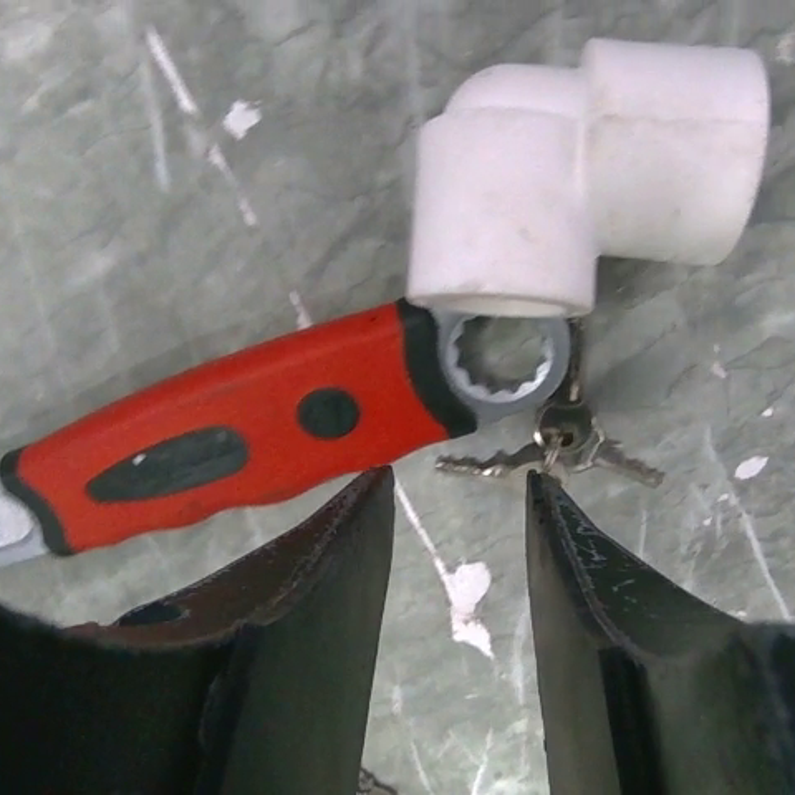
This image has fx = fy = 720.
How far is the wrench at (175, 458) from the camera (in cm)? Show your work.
Actual span ≈ 3.3 cm
Endpoints: (151, 386), (197, 521)
Span in pixels = √((197 - 151)² + (521 - 386)²) = 143 px
Distance from the camera = focal length × actual span / span in pixels = 720 × 3.3 / 143 = 16.6 cm
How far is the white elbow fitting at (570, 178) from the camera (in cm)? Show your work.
Actual span ≈ 5.6 cm
Endpoints: (418, 169), (755, 191)
Span in pixels = √((755 - 418)² + (191 - 169)²) = 338 px
Distance from the camera = focal length × actual span / span in pixels = 720 × 5.6 / 338 = 11.9 cm
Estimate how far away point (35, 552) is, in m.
0.175
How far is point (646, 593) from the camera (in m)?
0.084
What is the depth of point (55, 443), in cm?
16.3
